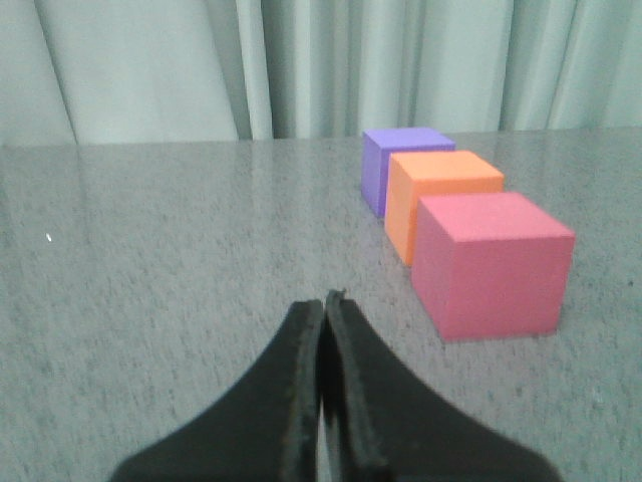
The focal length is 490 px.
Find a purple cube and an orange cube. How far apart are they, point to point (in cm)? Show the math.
Purple cube: pixel (382, 143), depth ≈ 38.8 cm
Orange cube: pixel (417, 175), depth ≈ 30.7 cm
Offset across the image ≈ 3.5 cm
Depth offset = 38.8 − 30.7 = 8.1 cm
Straight-line distance = √(offset across the image² + depth offset²) = √(3.5² + 8.1²) = 8.8 cm
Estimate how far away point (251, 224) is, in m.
0.385
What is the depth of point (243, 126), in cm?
63.5
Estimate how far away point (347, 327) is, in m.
0.102
